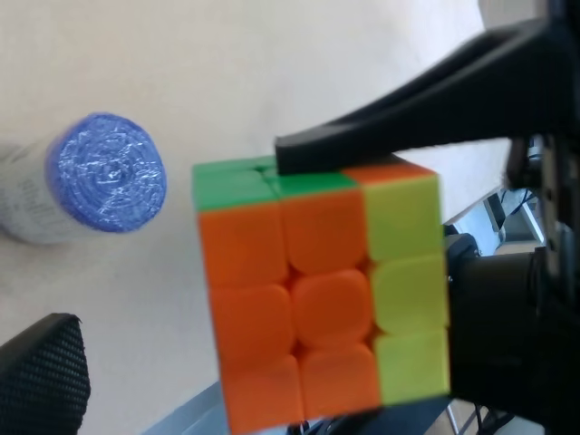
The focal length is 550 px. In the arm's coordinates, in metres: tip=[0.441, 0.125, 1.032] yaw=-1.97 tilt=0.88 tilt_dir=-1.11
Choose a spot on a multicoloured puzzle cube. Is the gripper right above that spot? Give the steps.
Multicoloured puzzle cube: at (313, 290)
Going straight down, the gripper lands at: (255, 347)
Offset right in the image ≈ 0.010 m
Offset up in the image ≈ 0.013 m
Image right, in the arm's axes = (cos(yaw), sin(yaw)) = (cos(-1.97), sin(-1.97)) = (-0.389, -0.921)
Image up, in the arm's axes = (-sin(yaw), cos(yaw)) = (0.921, -0.389)
Move = offset right × image right + offset up × image up = 0.010 × (-0.389, -0.921) + 0.013 × (0.921, -0.389) = (0.008, -0.014) m
New position = tip + move = (0.441, 0.125) + (0.008, -0.014) = (0.449, 0.111) m
Distance to move = √(0.008² + (-0.014)²) = 0.016 m
Lined up (within 0.02 m)? 0.016 < 0.02, so yes
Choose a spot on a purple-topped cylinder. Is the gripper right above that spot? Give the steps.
Purple-topped cylinder: at (102, 175)
Going straight down, the gripper lands at: (255, 347)
Offset right in the image ≈ 0.016 m, after correcting for the viewing angle (in raw pixels, the point is left of the landing spot)
Offset up in the image ≈ 0.087 m
Image right, in the arm's axes = (cos(yaw), sin(yaw)) = (cos(-1.97), sin(-1.97)) = (-0.389, -0.921)
Image up, in the arm's axes = (-sin(yaw), cos(yaw)) = (0.921, -0.389)
Move = offset right × image right + offset up × image up = 0.016 × (-0.389, -0.921) + 0.087 × (0.921, -0.389) = (0.074, -0.049) m
New position = tip + move = (0.441, 0.125) + (0.074, -0.049) = (0.515, 0.076) m
Distance to move = √(0.074² + (-0.049)²) = 0.089 m
Lined up (within 0.02 m)? 0.089 ≥ 0.02, so no
